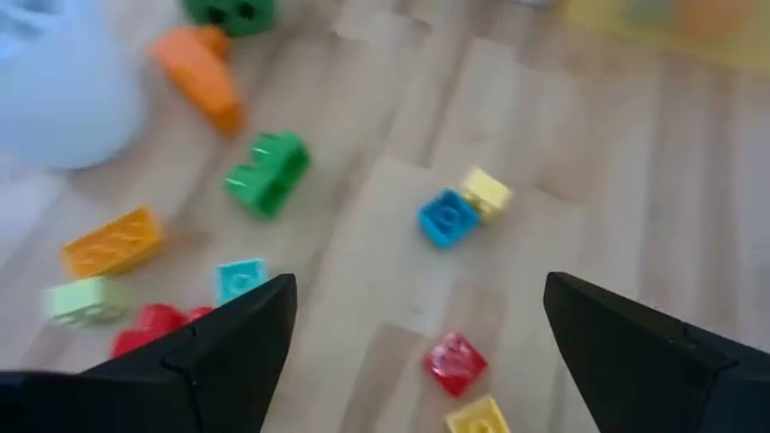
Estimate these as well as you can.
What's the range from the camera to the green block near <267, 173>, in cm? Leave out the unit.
28.4

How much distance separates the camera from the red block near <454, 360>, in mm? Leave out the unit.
256

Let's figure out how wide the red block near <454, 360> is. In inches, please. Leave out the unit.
1.3

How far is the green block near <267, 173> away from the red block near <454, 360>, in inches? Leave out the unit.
7.2

